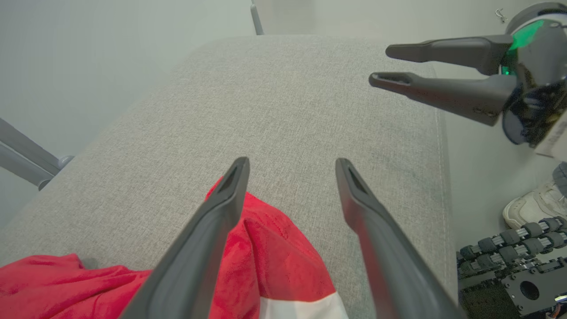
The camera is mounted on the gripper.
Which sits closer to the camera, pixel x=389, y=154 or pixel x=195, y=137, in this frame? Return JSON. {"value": "pixel x=389, y=154"}
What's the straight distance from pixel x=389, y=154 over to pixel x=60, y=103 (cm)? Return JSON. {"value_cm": 70.1}
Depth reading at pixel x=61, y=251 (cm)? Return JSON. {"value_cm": 19.5}
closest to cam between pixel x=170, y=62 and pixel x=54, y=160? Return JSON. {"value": "pixel x=54, y=160"}
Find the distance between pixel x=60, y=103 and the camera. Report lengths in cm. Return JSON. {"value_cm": 48.4}
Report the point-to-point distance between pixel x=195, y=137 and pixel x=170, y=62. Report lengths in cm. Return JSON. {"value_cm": 60.4}
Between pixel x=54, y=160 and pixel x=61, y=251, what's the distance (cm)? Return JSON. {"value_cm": 45.4}
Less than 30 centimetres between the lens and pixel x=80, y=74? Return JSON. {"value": false}
